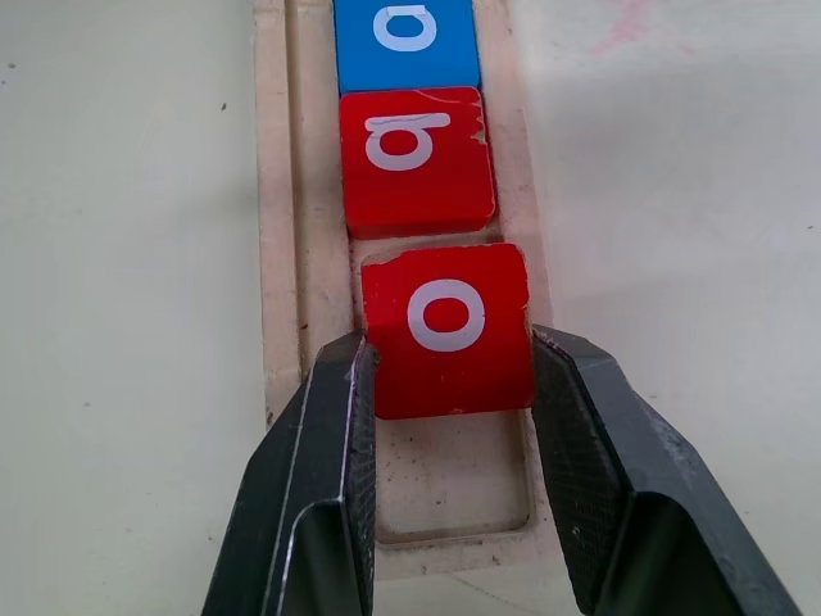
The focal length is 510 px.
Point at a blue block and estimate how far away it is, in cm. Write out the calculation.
Pixel: (426, 50)
Endpoints: (336, 47), (474, 40)
Span in pixels = √((474 − 336)² + (47 − 40)²) = 138 px
Actual span ≈ 3.2 cm
Distance from the camera = focal length × actual span / span in pixels = 510 × 3.2 / 138 = 11.8 cm
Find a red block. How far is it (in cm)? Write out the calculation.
Pixel: (445, 308)
Endpoints: (441, 248), (455, 413)
Span in pixels = √((455 − 441)² + (413 − 248)²) = 166 px
Actual span ≈ 3.1 cm
Distance from the camera = focal length × actual span / span in pixels = 510 × 3.1 / 166 = 9.5 cm
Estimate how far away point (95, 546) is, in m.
0.100
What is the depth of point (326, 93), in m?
0.115
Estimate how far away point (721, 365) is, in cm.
10.8
